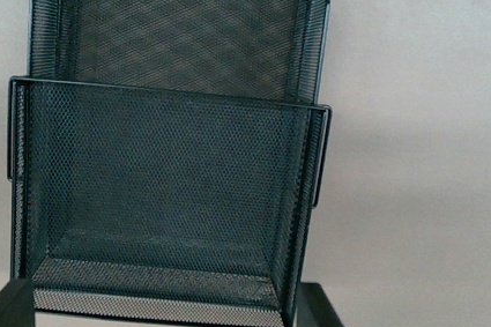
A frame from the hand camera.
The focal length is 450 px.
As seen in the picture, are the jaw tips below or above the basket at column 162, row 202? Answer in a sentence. The jaw tips appear below the basket at column 162, row 202 in the picture.
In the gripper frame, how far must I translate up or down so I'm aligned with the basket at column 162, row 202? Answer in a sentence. For the arm to point straight at the basket at column 162, row 202, its up/down shift in the gripper frame is 6.3 centimeters down.
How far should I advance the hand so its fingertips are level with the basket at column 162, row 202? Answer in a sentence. The forward offset of the basket at column 162, row 202 from the gripper's fingertips along the gripper's axis is 34.3 centimeters.
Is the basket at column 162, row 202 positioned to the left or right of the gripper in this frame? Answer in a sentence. With respect to the fingers, the basket at column 162, row 202 is located on the left.
